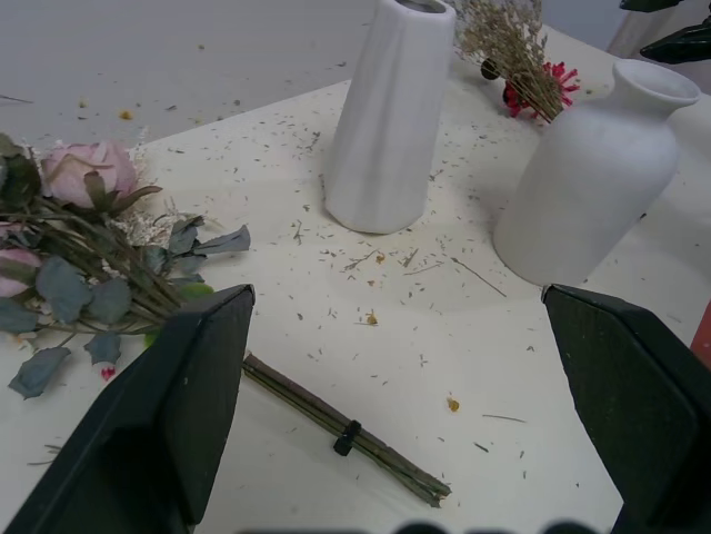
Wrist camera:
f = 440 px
**Out of the spot at column 662, row 284 and the spot at column 280, row 95, which one is the farther away?**
the spot at column 280, row 95

**How far is the spot at column 379, row 448 from where the picture was taken in inches? A rough figure will do.**
9 inches

**which one closer to camera, the spot at column 332, row 513 or the spot at column 176, row 165?**
the spot at column 332, row 513

